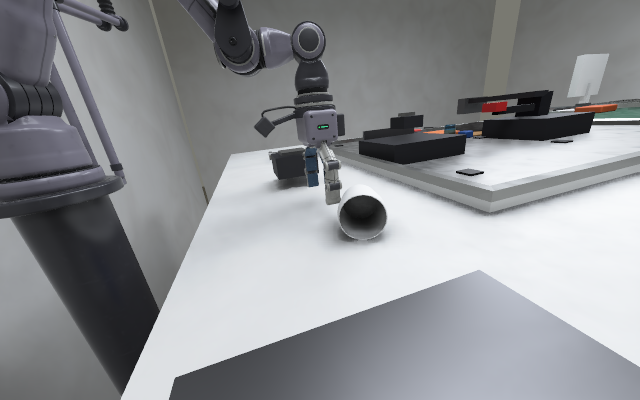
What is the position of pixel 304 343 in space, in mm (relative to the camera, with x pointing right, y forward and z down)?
(-7, 98, 63)

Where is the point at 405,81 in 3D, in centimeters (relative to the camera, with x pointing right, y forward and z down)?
(135.5, 355.8, -187.8)

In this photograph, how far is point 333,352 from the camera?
0.307ft

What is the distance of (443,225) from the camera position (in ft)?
1.10

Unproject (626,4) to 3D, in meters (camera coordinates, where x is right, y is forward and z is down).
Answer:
(3.325, 2.436, -2.121)

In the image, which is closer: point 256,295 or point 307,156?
point 256,295

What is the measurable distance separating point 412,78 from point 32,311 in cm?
434.4

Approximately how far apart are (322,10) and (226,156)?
7.508 ft

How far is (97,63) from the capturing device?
3.586ft

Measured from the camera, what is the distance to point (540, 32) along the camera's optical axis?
10.313ft

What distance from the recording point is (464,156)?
0.66 m

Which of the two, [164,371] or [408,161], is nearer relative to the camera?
[164,371]

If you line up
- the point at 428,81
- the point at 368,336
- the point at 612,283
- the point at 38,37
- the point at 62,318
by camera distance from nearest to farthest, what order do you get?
the point at 368,336, the point at 612,283, the point at 38,37, the point at 62,318, the point at 428,81

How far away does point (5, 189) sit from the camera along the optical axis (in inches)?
12.09

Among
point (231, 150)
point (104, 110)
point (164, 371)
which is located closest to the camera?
point (164, 371)

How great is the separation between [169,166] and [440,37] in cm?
421.1

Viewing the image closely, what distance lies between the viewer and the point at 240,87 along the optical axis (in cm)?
289.1

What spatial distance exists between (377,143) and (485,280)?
1.984 feet

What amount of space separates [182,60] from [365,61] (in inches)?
94.33

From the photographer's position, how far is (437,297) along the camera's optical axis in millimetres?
115

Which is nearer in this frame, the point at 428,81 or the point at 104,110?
the point at 104,110

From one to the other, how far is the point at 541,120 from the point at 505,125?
114 mm

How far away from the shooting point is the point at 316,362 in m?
0.09
